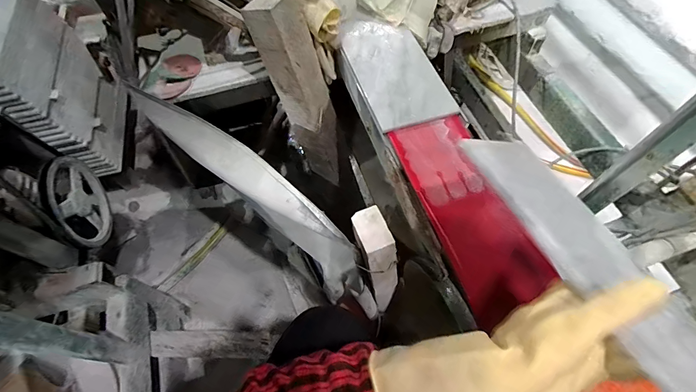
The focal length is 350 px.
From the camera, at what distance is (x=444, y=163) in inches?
23.31

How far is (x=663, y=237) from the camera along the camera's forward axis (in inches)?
26.02

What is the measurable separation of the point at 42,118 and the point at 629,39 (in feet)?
8.721

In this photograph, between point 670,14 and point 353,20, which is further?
point 670,14

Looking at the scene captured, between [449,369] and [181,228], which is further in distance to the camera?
[181,228]

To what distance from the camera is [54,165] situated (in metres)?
0.699

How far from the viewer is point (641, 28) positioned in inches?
74.40

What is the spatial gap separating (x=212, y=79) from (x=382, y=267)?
54.9cm

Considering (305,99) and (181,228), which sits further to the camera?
(181,228)

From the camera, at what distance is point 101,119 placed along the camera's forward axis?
108.9 cm

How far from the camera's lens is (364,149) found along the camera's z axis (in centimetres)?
94.0

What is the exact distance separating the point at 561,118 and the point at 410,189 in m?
0.738

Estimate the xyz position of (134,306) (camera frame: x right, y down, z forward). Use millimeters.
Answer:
(-495, 254, 815)

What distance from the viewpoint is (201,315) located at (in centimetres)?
114.9

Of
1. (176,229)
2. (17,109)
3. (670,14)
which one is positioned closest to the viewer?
(17,109)

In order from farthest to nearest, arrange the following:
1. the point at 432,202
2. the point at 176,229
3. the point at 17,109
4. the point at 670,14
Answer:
1. the point at 670,14
2. the point at 176,229
3. the point at 17,109
4. the point at 432,202

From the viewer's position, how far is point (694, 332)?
1.112ft

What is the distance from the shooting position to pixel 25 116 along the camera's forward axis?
87.5cm

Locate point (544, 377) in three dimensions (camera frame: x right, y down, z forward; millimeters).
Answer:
(151, 139, 270)

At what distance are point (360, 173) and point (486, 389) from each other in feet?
2.340

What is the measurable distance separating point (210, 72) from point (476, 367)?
761 millimetres

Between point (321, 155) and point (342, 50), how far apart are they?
0.820ft

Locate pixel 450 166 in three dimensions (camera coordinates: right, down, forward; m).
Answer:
(0.172, -0.050, 0.590)
